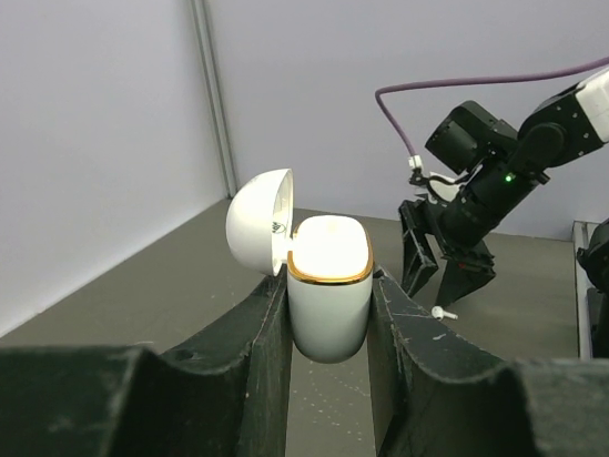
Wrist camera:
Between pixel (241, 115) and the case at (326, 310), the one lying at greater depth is pixel (241, 115).
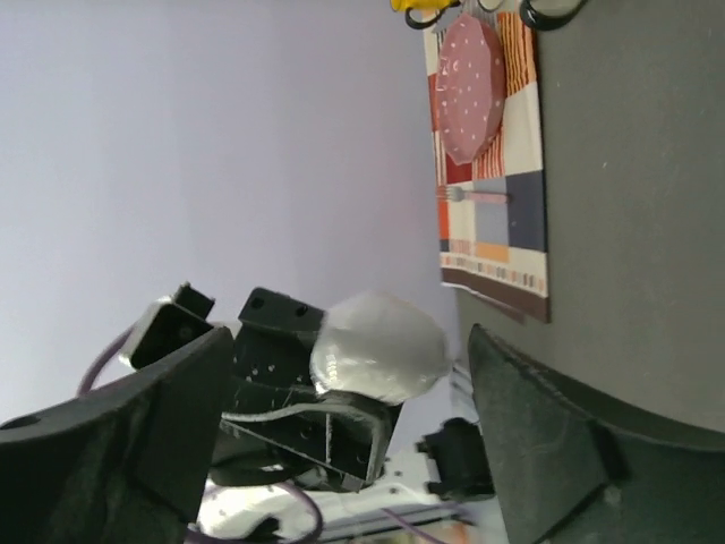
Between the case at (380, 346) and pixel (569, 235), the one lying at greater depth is pixel (569, 235).
